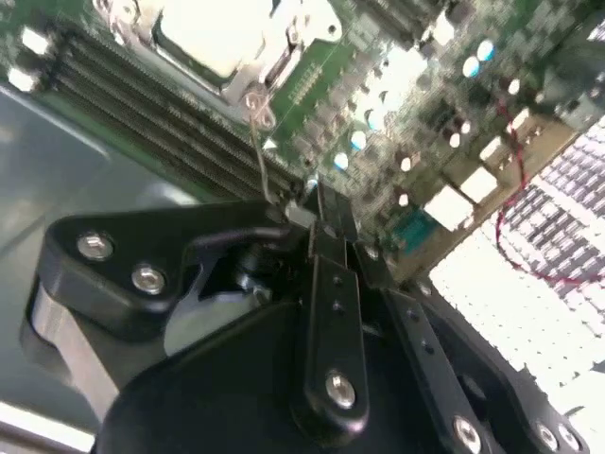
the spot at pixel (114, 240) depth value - 74 millimeters.
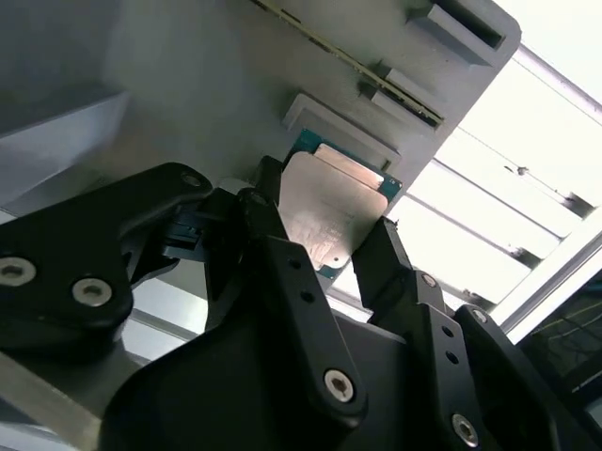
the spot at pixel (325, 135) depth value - 171 millimeters.
